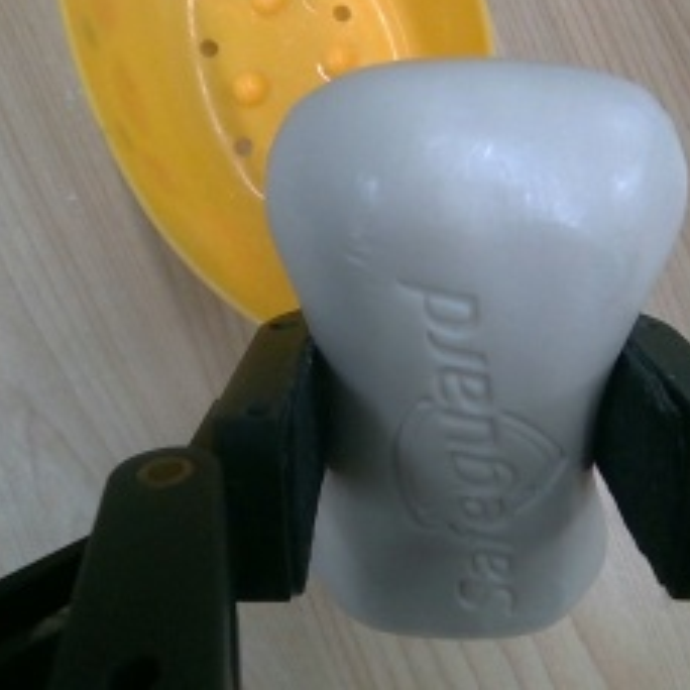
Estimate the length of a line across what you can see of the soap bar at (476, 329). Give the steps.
Physical span ≈ 7.8 cm
Opposite edges: (476, 62), (476, 637)
Span in the image = 637 − 62 = 575 px
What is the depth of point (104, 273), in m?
0.175
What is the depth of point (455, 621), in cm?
9.4
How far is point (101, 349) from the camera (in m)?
0.176
